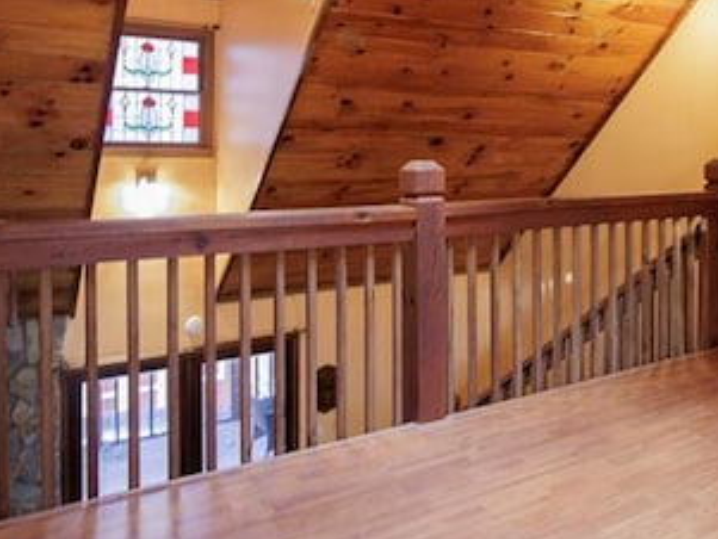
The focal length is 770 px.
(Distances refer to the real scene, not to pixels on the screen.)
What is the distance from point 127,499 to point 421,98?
2.88 metres

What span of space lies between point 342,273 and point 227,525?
3.30 ft

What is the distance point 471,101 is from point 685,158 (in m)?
1.54

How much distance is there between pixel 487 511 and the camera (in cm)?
248

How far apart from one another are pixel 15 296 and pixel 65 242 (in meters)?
3.05

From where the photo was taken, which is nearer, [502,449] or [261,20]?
[502,449]

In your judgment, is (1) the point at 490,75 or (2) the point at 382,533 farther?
(1) the point at 490,75

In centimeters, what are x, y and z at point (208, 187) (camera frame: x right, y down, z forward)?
(-108, -62, 572)

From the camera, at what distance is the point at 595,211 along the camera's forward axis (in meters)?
3.64

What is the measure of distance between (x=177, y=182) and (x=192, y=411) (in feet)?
5.64

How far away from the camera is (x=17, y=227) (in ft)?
7.83

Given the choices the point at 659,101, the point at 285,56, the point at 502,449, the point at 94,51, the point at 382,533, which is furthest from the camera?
the point at 659,101

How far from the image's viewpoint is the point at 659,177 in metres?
5.17

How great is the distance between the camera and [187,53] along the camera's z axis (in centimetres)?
557

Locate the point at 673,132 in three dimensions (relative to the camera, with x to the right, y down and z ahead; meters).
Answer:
(2.17, -0.94, 5.03)

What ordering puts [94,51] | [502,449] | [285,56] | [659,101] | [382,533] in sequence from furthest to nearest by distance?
[659,101] → [285,56] → [94,51] → [502,449] → [382,533]

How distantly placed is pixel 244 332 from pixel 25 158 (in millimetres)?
1951

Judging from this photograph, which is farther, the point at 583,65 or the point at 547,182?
the point at 547,182

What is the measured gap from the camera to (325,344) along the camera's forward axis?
6453 millimetres

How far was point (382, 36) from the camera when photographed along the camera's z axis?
4.02 meters

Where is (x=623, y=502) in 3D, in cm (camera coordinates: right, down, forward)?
(86, 74, 250)

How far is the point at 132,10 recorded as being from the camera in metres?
5.25

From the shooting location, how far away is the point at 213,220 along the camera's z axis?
265cm
